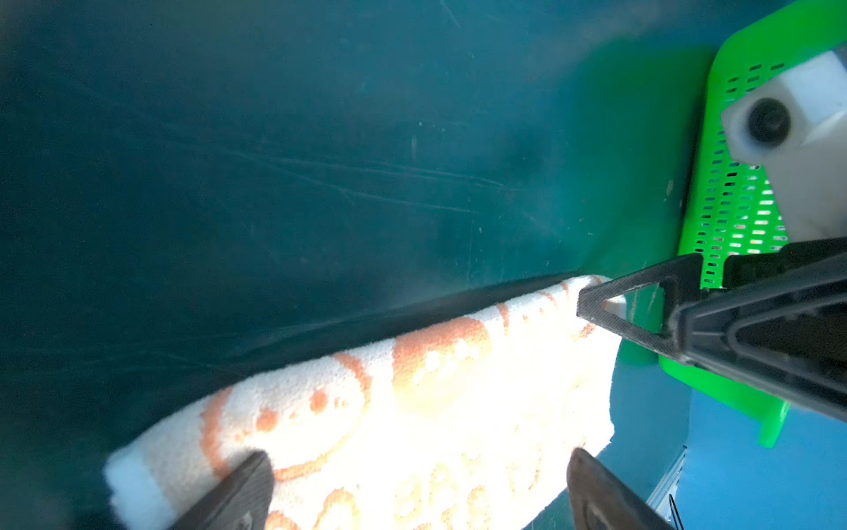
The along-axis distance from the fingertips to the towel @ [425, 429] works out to 2.3 cm.
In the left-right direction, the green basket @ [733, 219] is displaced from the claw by 27.2 cm right.
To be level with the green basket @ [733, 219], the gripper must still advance 18.2 cm.
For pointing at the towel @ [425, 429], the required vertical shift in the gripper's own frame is down.
